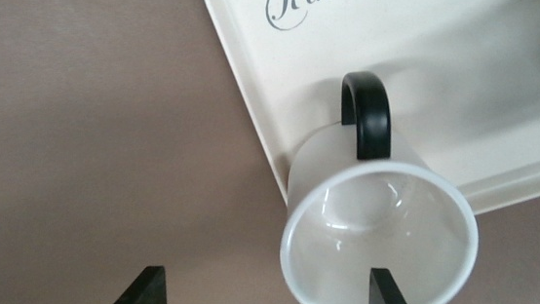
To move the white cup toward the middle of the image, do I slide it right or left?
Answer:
Left
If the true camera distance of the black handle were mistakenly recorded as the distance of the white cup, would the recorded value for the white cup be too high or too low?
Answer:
Too low
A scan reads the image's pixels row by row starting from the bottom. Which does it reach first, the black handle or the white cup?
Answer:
The white cup
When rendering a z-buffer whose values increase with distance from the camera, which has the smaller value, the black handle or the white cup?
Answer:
The black handle
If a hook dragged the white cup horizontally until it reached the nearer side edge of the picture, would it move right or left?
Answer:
Right
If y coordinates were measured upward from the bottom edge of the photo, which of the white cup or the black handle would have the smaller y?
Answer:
The white cup
